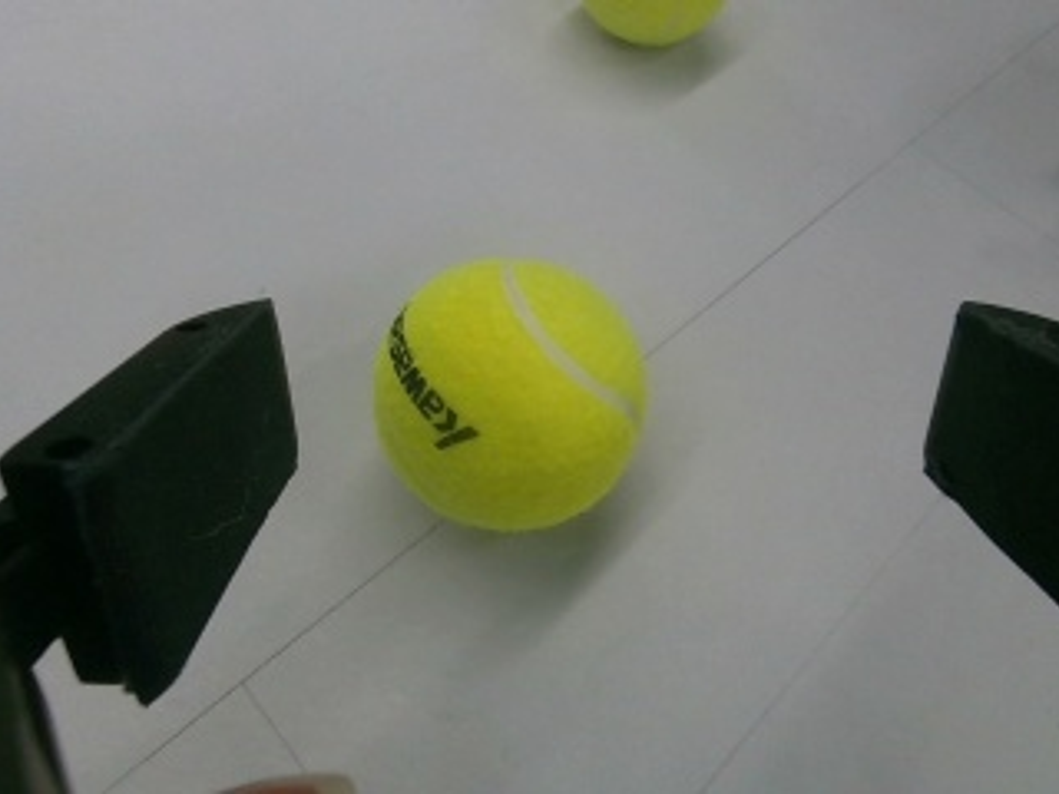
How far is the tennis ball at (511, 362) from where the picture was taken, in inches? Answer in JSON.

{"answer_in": 5.9}

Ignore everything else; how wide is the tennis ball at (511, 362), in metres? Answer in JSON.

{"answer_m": 0.062}

